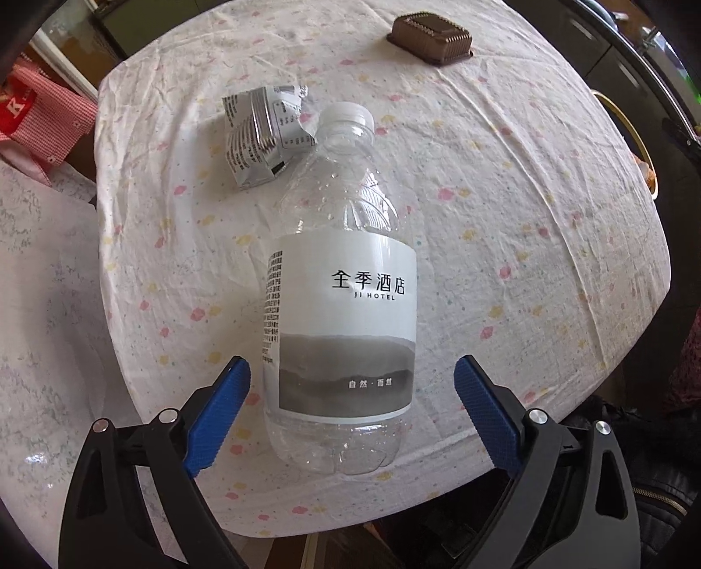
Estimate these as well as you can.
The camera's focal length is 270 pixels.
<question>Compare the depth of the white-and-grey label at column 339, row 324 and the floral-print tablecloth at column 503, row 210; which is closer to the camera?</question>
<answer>the white-and-grey label</answer>
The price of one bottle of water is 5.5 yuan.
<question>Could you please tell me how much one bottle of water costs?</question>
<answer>5.5 yuan</answer>
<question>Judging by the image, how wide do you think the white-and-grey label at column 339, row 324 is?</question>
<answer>5.8 cm</answer>
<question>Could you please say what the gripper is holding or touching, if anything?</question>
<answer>The gripper does not appear to be holding anything, as its jaws are open.</answer>
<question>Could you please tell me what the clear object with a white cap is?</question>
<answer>A plastic bottle</answer>
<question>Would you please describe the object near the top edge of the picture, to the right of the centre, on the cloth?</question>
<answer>It is a small brown block-shaped object with a ridged surface.</answer>
